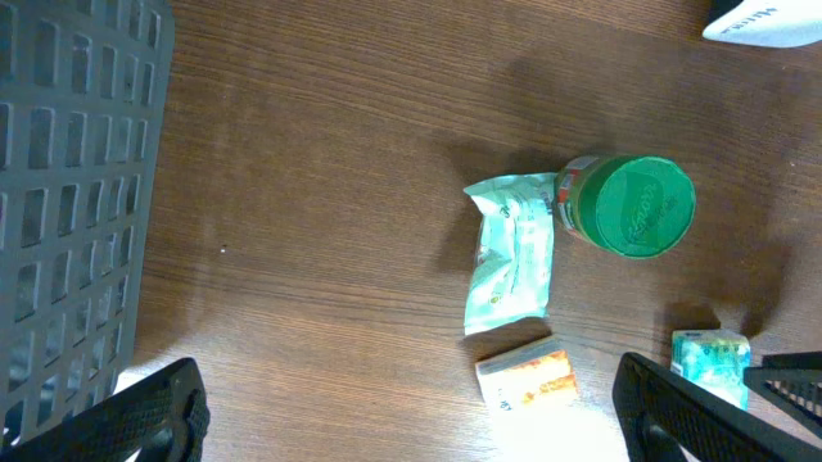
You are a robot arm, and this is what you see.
1. Left of the end effector or right of it, where's the packet located at <511, 198>?
The packet located at <511, 198>? right.
2. How far does the hand need to go straight ahead to be even with the packet located at <511, 198>? I need it in cm.
It's 20.7 cm.
